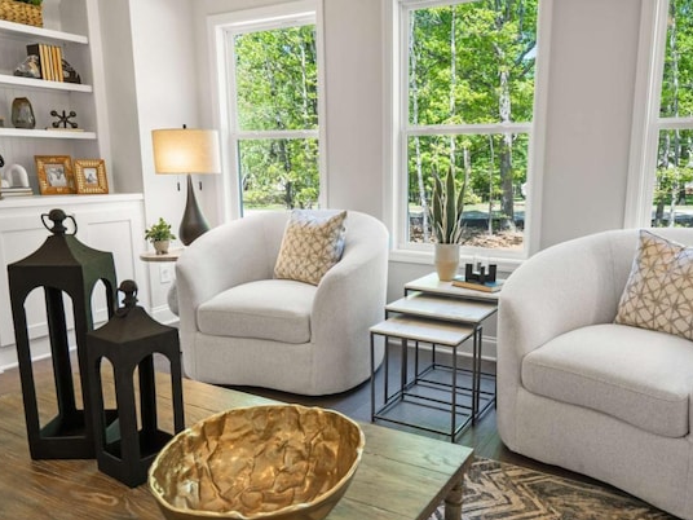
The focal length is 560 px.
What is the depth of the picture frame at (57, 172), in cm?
352.9
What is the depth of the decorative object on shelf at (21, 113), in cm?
335.2
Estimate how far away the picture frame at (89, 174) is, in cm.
361.5
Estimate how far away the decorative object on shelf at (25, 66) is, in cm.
335.9
